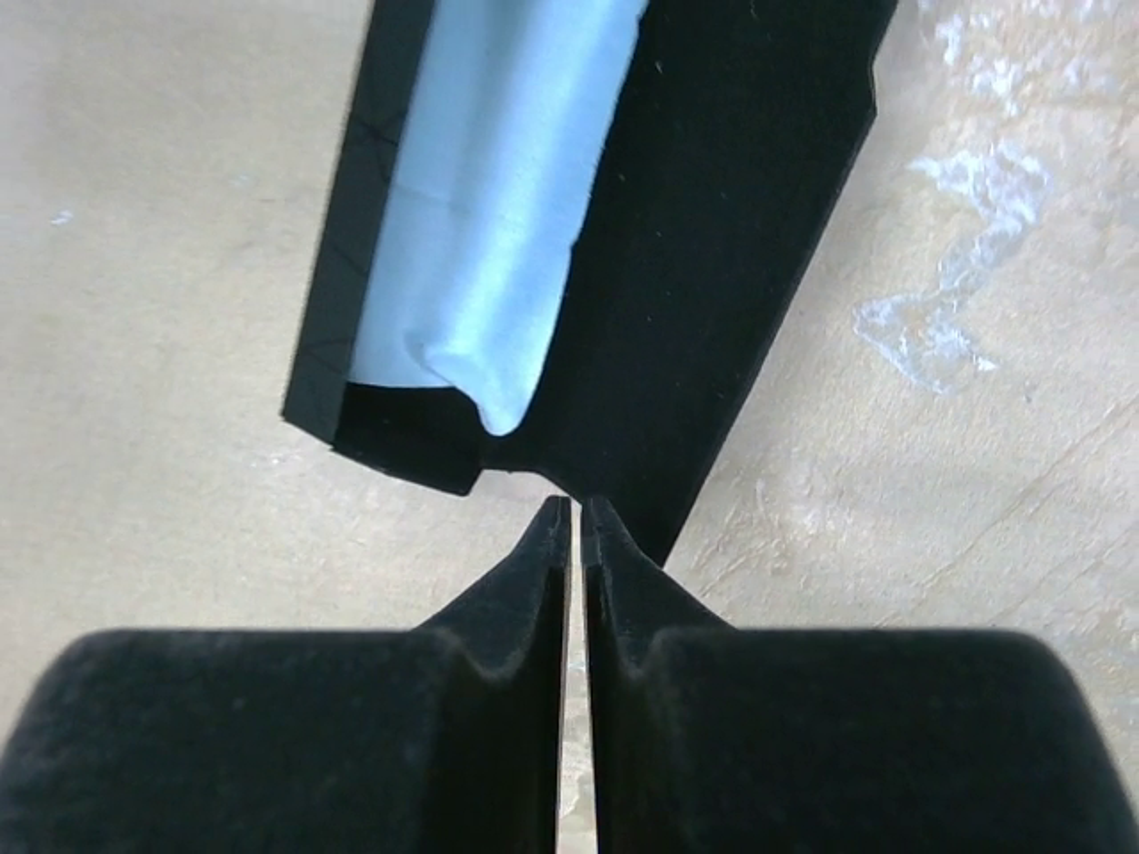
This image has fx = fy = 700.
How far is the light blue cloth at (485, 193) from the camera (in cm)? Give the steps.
True span ≈ 4.4 cm
Edges: (395, 168), (582, 221)
Apparent span = √((582 − 395)² + (221 − 168)²) = 194 px
Depth = focal length × true span ÷ apparent span = 700 × 4.4 ÷ 194 = 15.9 cm
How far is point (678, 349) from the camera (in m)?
0.175
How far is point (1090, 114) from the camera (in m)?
0.159
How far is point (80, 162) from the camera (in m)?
0.187
